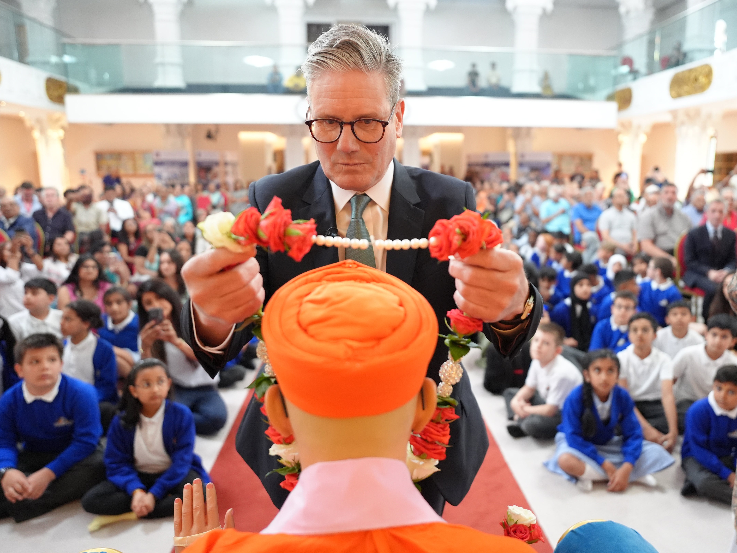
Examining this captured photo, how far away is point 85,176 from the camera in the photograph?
48.2 feet

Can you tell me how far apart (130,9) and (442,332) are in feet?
61.4

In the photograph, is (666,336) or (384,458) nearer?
(384,458)

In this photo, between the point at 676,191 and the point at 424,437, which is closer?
the point at 424,437

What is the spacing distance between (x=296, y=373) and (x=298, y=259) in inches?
8.1

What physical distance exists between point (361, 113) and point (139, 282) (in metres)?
4.81

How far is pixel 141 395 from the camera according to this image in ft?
9.44

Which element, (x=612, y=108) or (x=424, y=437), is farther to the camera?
(x=612, y=108)

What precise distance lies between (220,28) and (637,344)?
16900 millimetres

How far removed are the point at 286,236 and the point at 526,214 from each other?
8.59m

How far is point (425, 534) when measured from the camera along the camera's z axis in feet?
2.60

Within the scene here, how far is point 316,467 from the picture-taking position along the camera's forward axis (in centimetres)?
80

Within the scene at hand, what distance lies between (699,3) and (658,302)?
11.5 meters

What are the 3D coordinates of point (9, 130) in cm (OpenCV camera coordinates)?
(-948, -387, 1393)

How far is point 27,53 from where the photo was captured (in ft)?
35.6

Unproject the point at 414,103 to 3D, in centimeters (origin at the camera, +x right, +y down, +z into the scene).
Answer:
(110, -416, 1288)

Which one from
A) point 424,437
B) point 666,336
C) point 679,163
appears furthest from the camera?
point 679,163

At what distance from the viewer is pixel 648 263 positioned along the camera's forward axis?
5238mm

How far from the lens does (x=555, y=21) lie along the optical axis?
58.2ft

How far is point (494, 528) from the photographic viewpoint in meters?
2.71

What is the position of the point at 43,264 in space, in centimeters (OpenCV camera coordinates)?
(-319, -11, 518)

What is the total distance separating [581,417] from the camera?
3213mm

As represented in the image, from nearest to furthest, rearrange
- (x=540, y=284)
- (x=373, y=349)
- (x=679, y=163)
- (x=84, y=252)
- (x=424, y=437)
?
(x=373, y=349)
(x=424, y=437)
(x=540, y=284)
(x=84, y=252)
(x=679, y=163)
